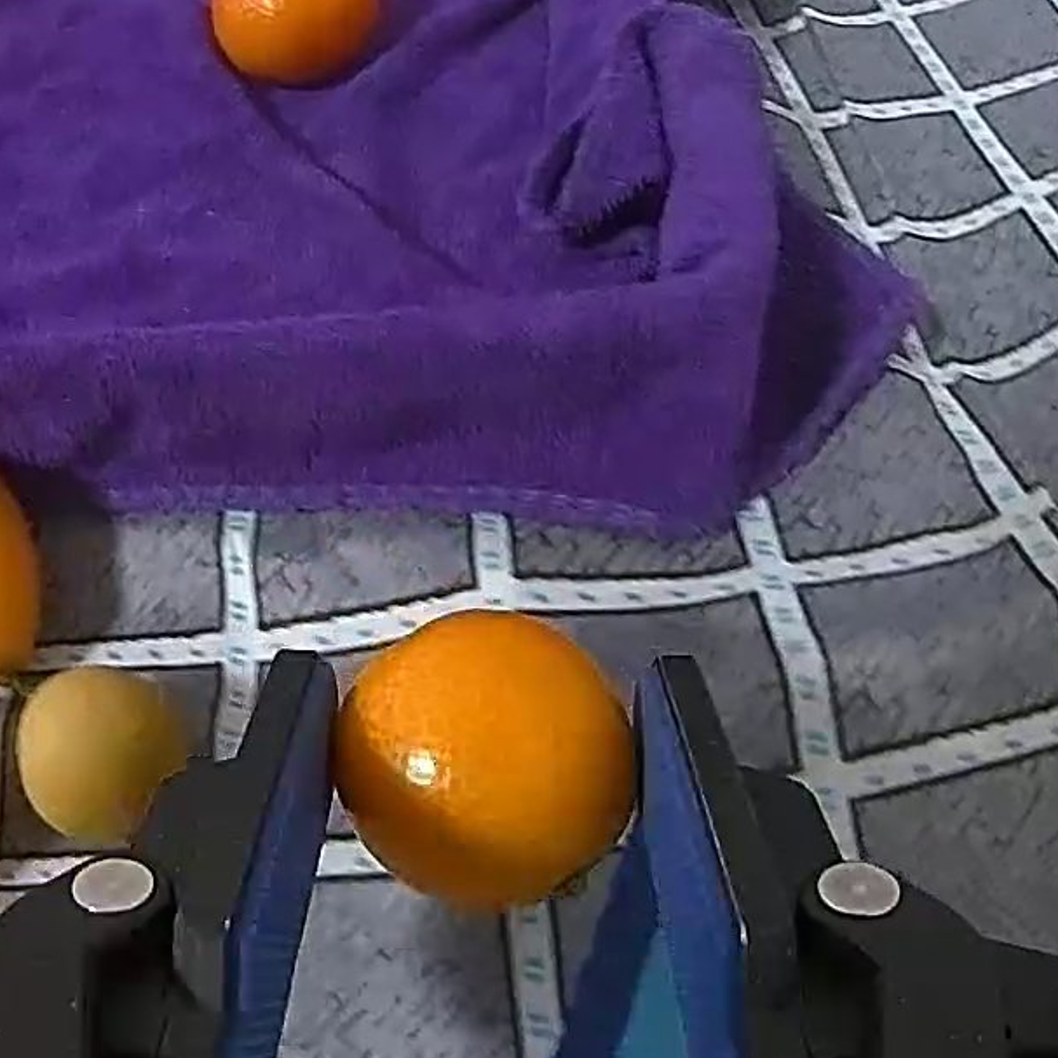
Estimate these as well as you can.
If the image were spun half a turn in its own plane, would the large orange at pixel 480,755 lie to the right or left of the small orange at pixel 295,0?
a: right b: left
b
Seen from the camera, does reaching the large orange at pixel 480,755 from its left put the hand between the small orange at pixel 295,0 and the large orange at pixel 480,755?
a: no b: yes
b
If the camera moved only as far as the small orange at pixel 295,0 is away, would it still fall short of the large orange at pixel 480,755?
a: no b: yes
a
Suppose a laser rangefinder on the camera measures both. Which reflection returns sooner, the large orange at pixel 480,755 or the small orange at pixel 295,0?
a: the small orange b: the large orange
b
